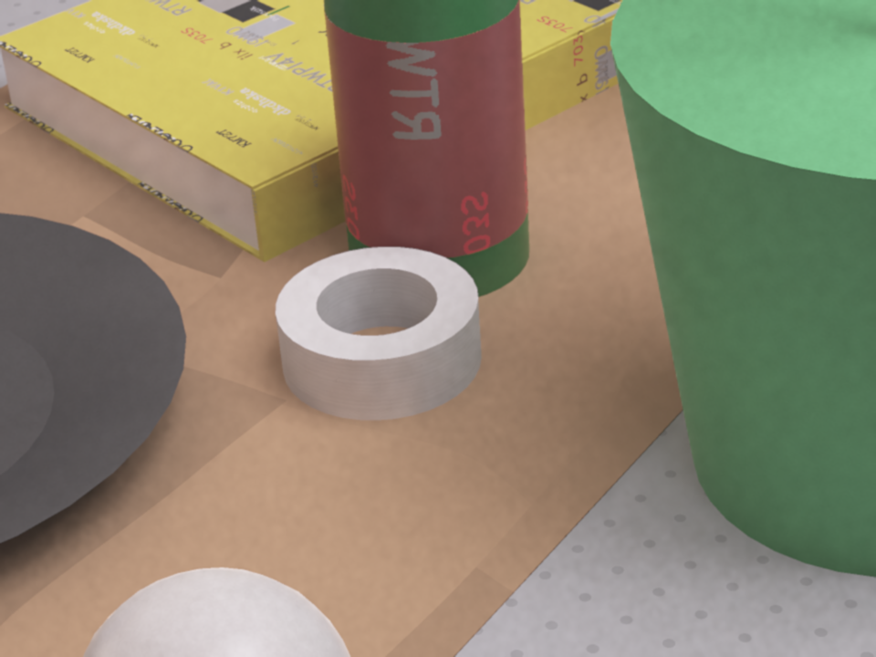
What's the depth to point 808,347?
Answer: Roughly 16.0 inches
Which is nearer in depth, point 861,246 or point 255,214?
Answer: Point 861,246
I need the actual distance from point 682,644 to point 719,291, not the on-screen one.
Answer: Roughly 3.2 inches
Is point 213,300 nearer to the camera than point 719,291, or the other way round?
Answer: Point 719,291
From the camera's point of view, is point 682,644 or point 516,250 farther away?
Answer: Point 516,250
